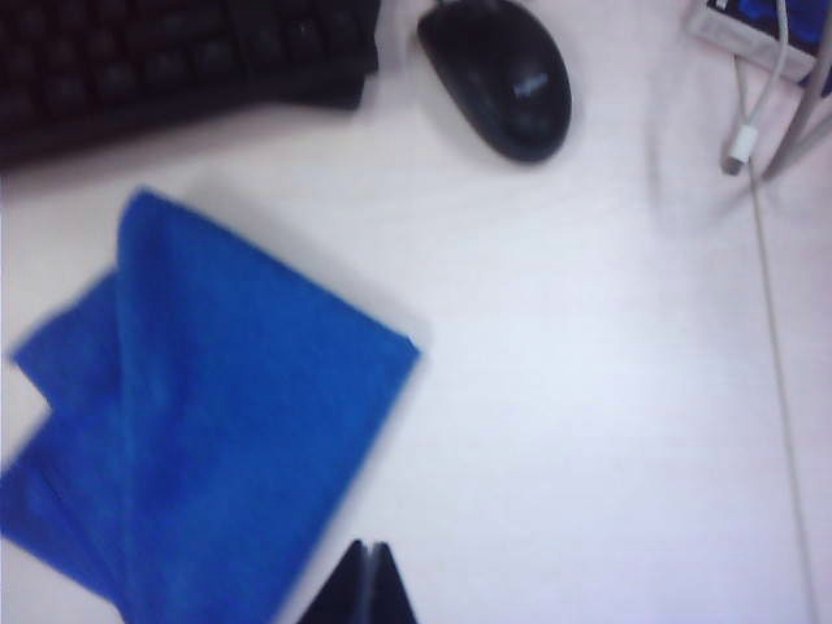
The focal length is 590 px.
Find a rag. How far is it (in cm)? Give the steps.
Position in the image: (195, 415)
Opposite edges: (84, 585), (279, 261)
Size in pixels = sqrt((279 - 84)**2 + (585 - 261)**2) = 378 px
Physical size ~ 17.1 cm
Depth = focal length * physical size / size in pixels = 590 * 17.1 / 378 = 26.7 cm
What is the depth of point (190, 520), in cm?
26.2
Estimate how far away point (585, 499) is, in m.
0.294
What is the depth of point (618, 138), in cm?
34.9
